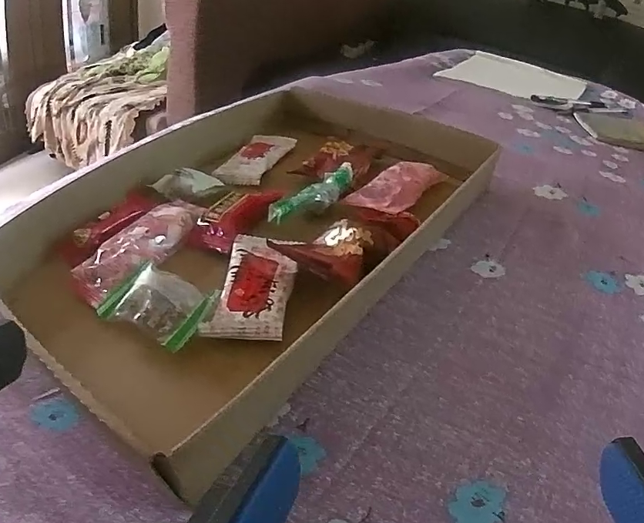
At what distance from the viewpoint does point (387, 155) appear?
1.196 ft

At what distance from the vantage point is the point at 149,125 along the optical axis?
156.8 centimetres

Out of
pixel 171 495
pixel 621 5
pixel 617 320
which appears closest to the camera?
pixel 171 495

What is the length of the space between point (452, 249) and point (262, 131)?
8.26 inches

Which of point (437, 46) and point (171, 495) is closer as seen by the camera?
point (171, 495)

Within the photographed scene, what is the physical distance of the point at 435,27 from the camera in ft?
5.021

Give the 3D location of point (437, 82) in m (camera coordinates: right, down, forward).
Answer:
(0.137, -0.234, 0.568)

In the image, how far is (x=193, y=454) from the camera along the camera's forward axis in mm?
135

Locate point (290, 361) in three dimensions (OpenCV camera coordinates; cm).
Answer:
(-1.2, 3.4, 16.4)

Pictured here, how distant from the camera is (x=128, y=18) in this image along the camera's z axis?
9.421 feet

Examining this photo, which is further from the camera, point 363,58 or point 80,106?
point 80,106

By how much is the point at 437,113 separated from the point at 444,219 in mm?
246

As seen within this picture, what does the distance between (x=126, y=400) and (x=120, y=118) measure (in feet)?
5.675

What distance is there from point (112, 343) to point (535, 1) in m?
1.699

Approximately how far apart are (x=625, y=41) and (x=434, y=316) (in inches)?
59.60

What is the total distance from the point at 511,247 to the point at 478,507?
0.174 metres

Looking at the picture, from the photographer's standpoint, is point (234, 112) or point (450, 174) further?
point (234, 112)

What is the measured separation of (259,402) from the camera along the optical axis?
0.158 metres

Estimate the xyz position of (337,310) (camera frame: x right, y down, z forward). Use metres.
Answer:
(0.006, 0.018, 0.179)

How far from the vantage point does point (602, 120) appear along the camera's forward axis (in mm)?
489

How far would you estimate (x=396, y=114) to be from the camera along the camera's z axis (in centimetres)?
35.1

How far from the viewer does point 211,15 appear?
4.035ft

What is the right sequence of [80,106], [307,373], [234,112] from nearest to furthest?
1. [307,373]
2. [234,112]
3. [80,106]
